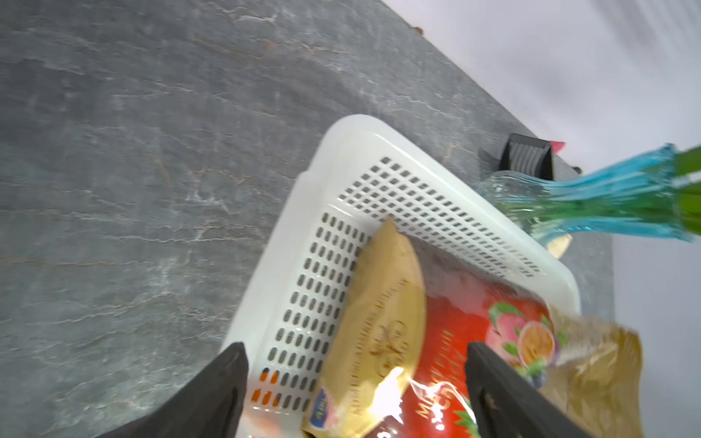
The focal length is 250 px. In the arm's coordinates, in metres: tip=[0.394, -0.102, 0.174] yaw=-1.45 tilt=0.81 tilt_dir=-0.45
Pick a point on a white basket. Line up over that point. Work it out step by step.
White basket: at (371, 177)
Going straight down, the gripper lands at: (269, 302)
Error right in the picture ≈ 0.065 m
Error up in the picture ≈ 0.103 m
Picture right, in the arm's axes = (cos(yaw), sin(yaw)) = (cos(-1.45), sin(-1.45)) = (0.121, -0.993)
Picture up, in the arm's axes = (-sin(yaw), cos(yaw)) = (0.993, 0.121)
Move = error right × picture right + error up × picture up = 0.065 × (0.121, -0.993) + 0.103 × (0.993, 0.121) = (0.110, -0.052) m
Goal = tip + move = (0.394, -0.102) + (0.110, -0.052) = (0.504, -0.154) m
Length of the move = √(0.110² + (-0.052)²) = 0.122 m
Lined up before the move (within 0.02 m)? 0.122 ≥ 0.02, so no
